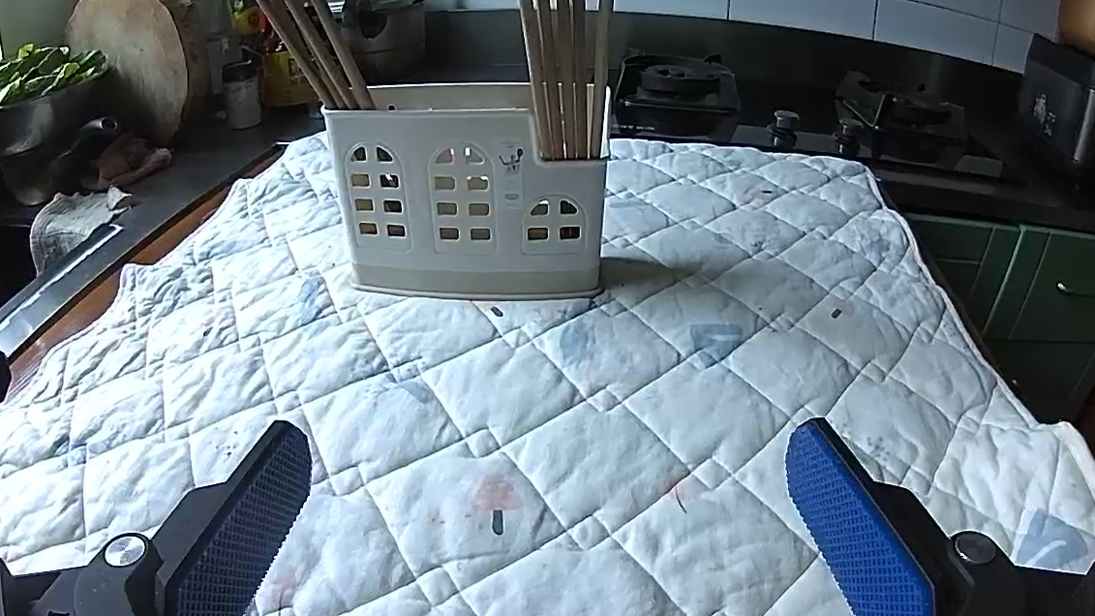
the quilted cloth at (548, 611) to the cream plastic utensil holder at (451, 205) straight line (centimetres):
26.4
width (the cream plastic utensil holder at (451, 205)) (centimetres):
18.6
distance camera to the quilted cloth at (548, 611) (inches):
8.9
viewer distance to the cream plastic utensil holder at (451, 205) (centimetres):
40.0
